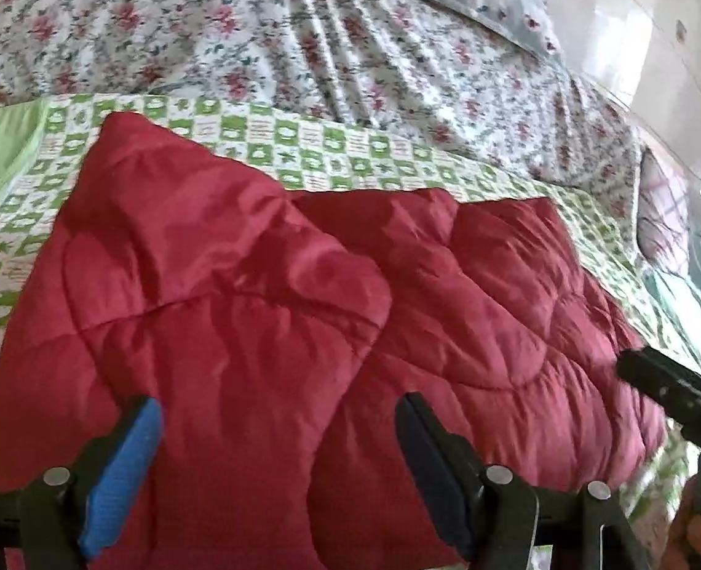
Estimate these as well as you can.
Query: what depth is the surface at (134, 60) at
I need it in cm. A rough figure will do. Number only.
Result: 43
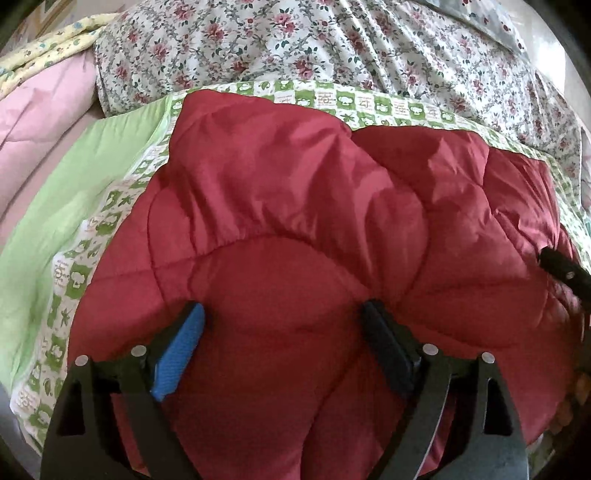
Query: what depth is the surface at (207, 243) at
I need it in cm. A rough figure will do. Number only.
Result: 13
